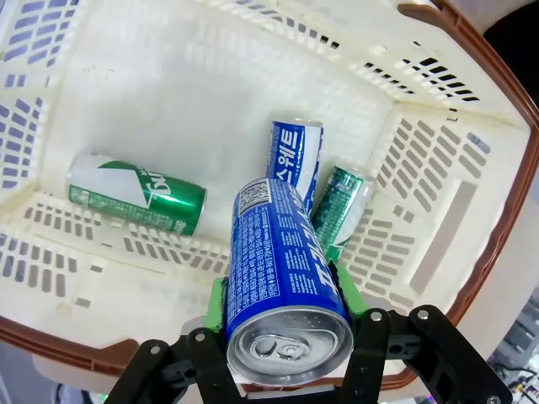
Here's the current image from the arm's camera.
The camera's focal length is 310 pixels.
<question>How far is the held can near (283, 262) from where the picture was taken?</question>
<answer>Around 5.0 in.</answer>
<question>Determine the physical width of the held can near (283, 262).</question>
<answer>Around 1.8 in.</answer>
